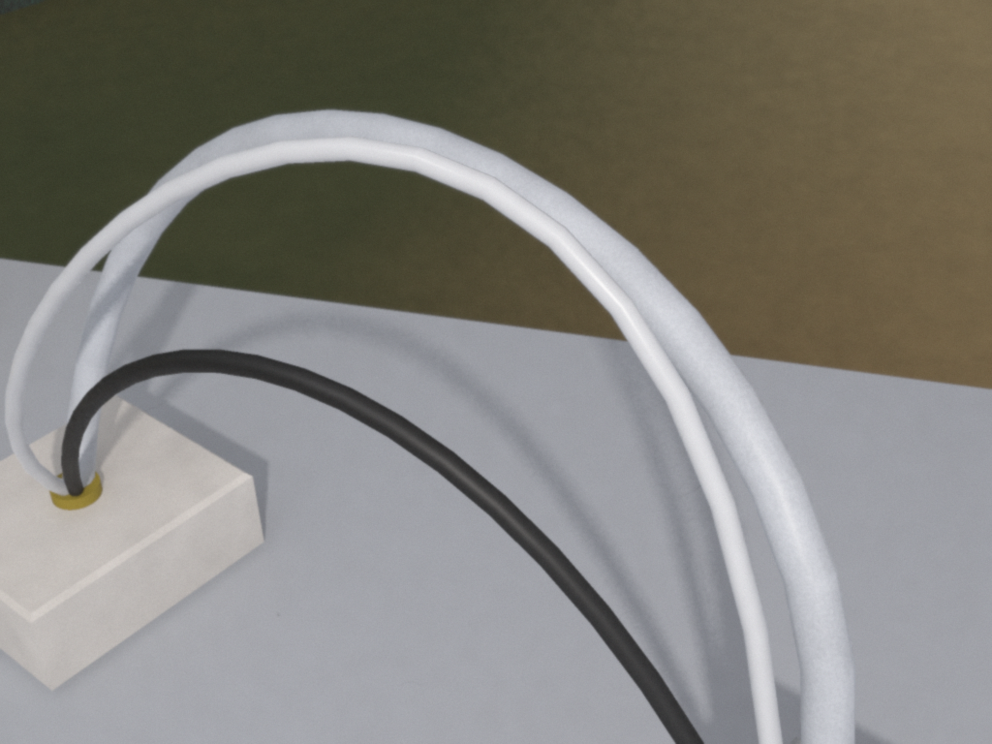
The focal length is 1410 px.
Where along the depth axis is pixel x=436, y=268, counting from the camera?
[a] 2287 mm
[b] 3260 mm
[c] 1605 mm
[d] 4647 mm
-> a
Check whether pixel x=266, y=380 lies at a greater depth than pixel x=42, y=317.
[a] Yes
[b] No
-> b
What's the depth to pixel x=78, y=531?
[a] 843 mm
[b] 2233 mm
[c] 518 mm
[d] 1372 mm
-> c
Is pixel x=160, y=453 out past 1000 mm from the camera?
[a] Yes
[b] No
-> b
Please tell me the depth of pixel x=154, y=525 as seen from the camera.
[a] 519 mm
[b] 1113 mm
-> a
